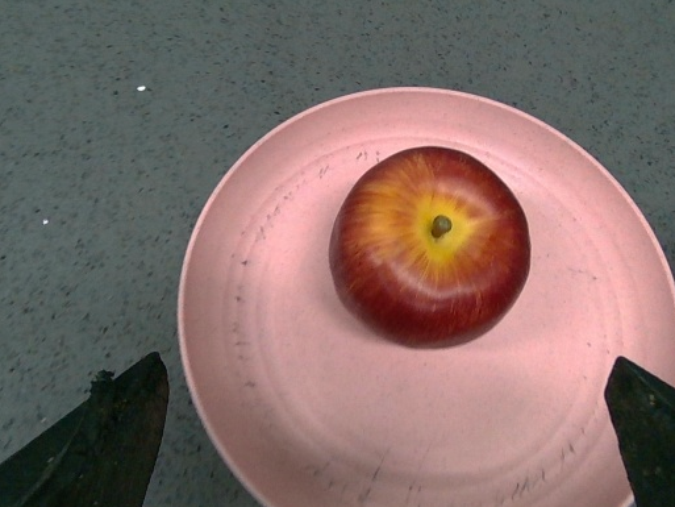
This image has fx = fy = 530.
Could you estimate how far the spot at (333, 41) is from the camera, in millimeters? About 320 millimetres from the camera.
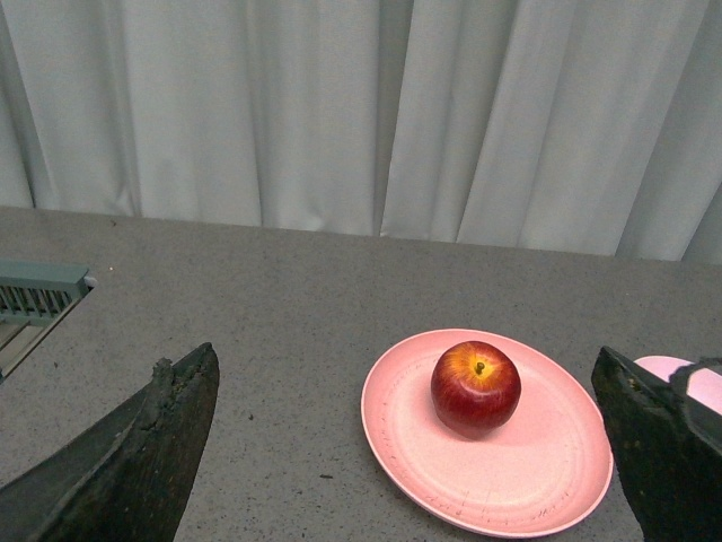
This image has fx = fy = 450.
Could you estimate how far the spot at (324, 337) is from the camera, in millimeters? About 530 millimetres from the camera.
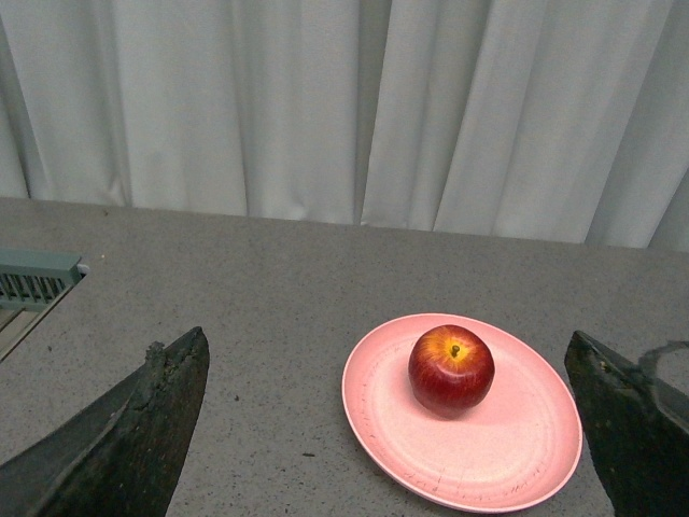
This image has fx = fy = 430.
Could you estimate how far the spot at (172, 114) is from the camera, in millimeters? About 662 millimetres from the camera.
